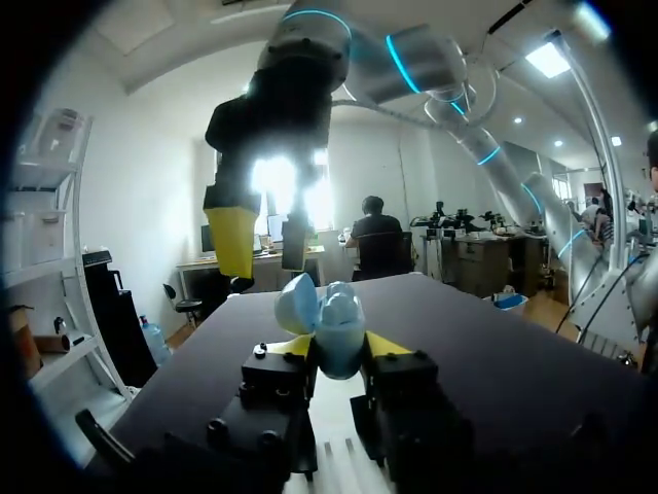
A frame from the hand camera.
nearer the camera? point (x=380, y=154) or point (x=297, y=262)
Point (x=297, y=262).

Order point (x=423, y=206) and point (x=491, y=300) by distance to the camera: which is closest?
Point (x=491, y=300).

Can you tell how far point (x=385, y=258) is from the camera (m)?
1.71 m.

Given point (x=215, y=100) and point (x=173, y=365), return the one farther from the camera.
Point (x=215, y=100).

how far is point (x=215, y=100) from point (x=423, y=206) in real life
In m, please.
3.07 m.

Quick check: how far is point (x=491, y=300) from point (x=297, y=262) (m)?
1.61 m.

